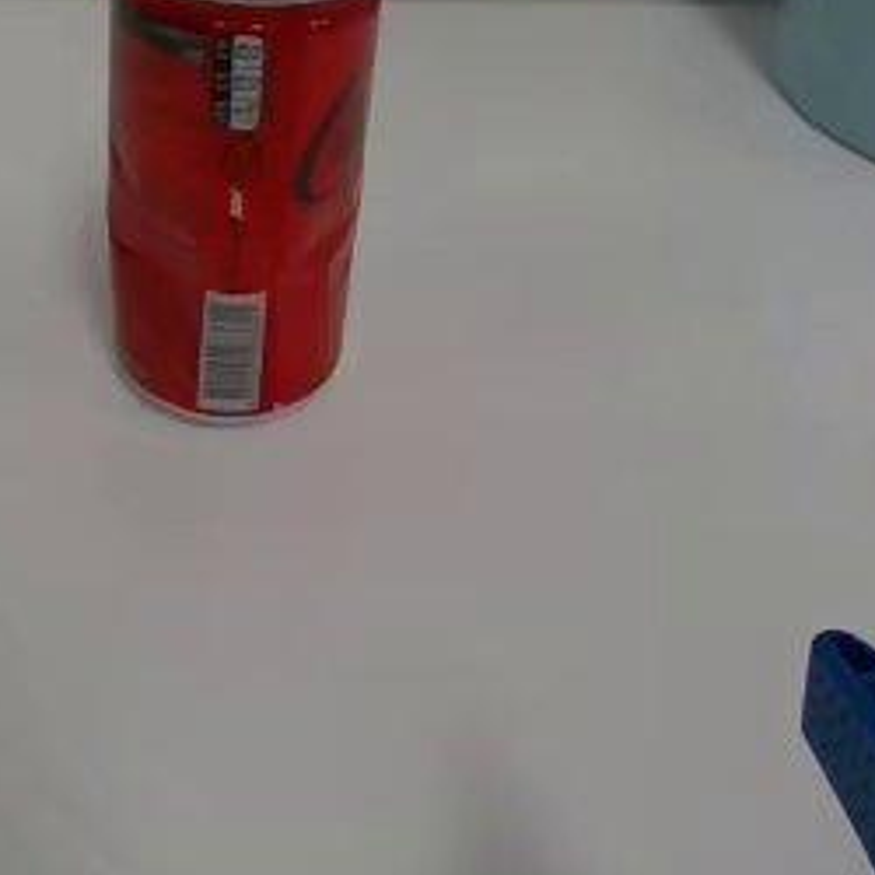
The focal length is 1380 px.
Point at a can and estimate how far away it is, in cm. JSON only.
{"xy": [239, 61], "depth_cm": 24.7}
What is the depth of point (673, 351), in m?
0.333
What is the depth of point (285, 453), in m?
0.292
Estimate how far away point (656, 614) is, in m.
0.258
